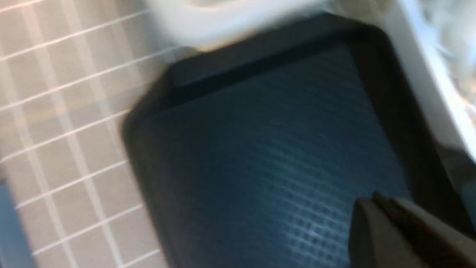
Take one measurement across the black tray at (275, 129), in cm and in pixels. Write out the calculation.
Real span ≈ 30.3 cm
Opposite edges: (148, 208), (417, 108)
Apparent span = √((417 − 148)² + (208 − 108)²) = 287 px
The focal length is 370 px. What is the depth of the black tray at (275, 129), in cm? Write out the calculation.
Depth = focal length × real span / apparent span = 370 × 30.3 / 287 = 39.1 cm
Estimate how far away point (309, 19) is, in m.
0.393
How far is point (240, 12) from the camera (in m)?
0.267
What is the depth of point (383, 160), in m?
0.407
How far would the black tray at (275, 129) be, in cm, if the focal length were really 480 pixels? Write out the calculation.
Depth = focal length × real span / apparent span = 480 × 30.3 / 287 = 50.7 cm
